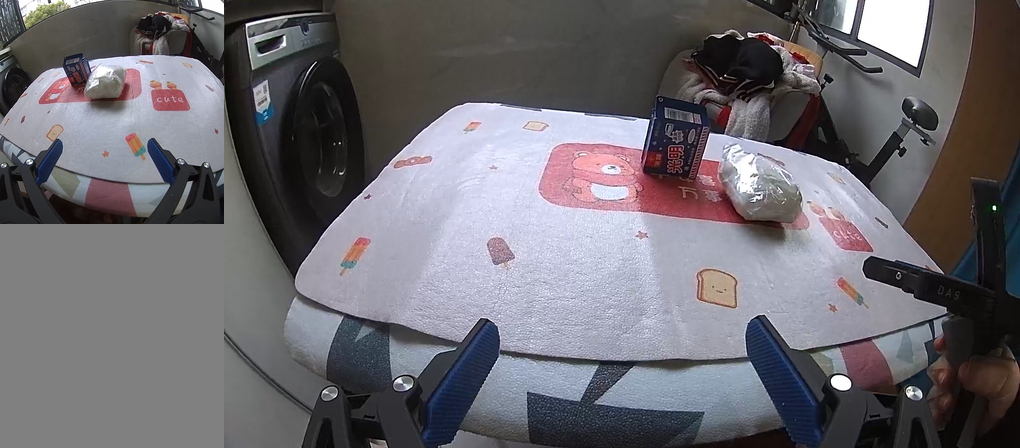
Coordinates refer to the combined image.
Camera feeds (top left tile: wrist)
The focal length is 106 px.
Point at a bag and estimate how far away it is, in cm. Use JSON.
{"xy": [105, 82], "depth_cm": 23.5}
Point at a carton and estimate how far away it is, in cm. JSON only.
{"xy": [77, 70], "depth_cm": 33.1}
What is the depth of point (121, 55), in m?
1.184
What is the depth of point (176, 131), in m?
0.163
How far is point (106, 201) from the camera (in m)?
0.117
